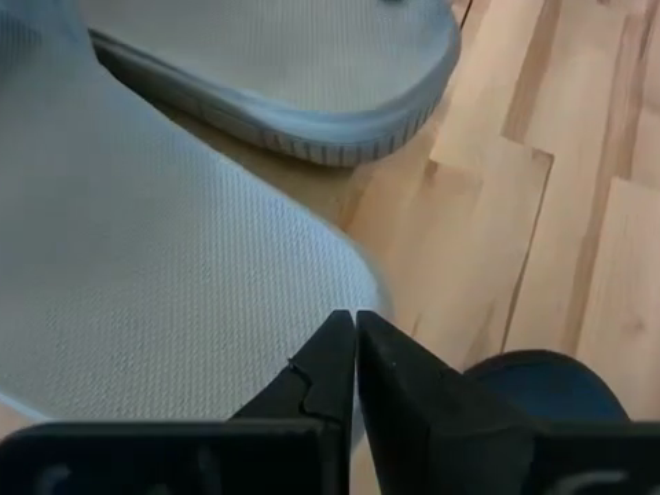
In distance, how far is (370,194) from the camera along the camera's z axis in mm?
322

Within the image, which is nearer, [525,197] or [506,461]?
[506,461]

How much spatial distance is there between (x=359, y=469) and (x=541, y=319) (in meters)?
0.149

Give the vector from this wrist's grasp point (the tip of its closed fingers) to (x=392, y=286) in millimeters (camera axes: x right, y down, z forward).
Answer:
(35, 6, 186)

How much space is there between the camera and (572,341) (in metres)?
0.288

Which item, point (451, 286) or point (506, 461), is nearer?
point (506, 461)

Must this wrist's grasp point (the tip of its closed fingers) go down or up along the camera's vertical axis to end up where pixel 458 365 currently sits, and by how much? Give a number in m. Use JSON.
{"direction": "down", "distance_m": 0.053}

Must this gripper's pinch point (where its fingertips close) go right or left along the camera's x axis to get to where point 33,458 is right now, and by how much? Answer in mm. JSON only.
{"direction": "left", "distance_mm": 29}

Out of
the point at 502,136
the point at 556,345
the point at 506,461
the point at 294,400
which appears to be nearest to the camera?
the point at 506,461

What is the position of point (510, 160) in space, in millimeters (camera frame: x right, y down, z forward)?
(136, -66, 341)

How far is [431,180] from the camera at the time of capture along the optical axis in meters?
0.330

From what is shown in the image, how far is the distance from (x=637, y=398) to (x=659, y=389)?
16 millimetres

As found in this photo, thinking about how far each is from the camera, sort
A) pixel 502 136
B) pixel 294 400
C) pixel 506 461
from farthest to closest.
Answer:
pixel 502 136 → pixel 294 400 → pixel 506 461

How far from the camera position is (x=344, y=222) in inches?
12.27

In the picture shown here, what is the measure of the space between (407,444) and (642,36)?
0.477 meters

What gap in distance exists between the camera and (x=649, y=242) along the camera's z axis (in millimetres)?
318

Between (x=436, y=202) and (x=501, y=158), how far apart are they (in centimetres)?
6.6

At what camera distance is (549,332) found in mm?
289

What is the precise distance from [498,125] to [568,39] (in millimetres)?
122

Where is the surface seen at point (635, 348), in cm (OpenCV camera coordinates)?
(19.4, 6.4, 28.7)

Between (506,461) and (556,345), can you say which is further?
(556,345)

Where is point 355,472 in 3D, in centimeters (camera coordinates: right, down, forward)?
(1.4, 12.8, 25.2)

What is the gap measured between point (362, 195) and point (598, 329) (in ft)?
0.582

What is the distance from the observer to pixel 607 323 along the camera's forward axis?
29.3 centimetres

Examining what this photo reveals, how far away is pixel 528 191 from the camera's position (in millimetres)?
330

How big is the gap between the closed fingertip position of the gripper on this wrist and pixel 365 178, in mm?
229

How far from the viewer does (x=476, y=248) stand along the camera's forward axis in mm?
310
